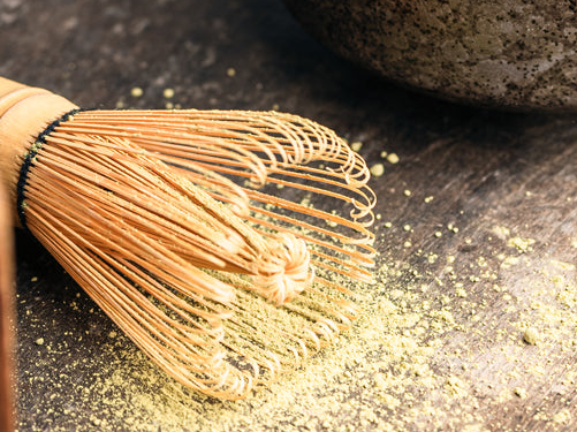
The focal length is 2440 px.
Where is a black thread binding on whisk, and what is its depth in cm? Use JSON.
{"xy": [32, 160], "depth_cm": 45.5}
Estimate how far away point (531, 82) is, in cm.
46.2
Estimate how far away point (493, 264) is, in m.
0.47
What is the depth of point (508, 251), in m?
0.48
